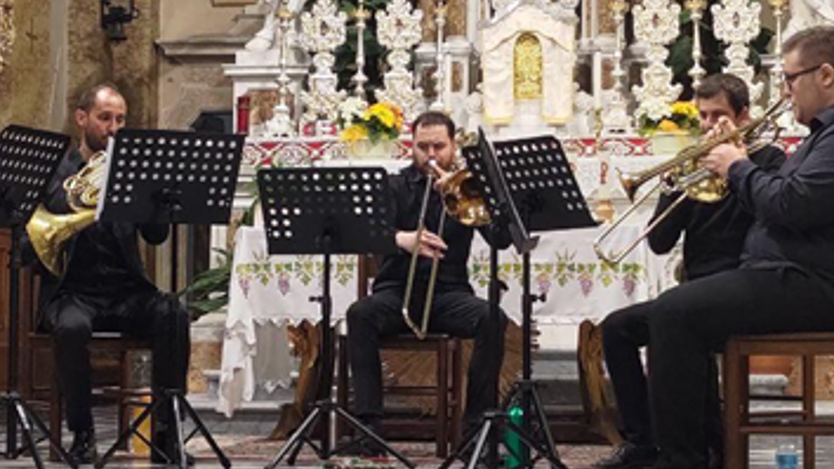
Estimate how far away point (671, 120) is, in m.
10.06
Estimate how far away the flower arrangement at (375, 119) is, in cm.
1003.9
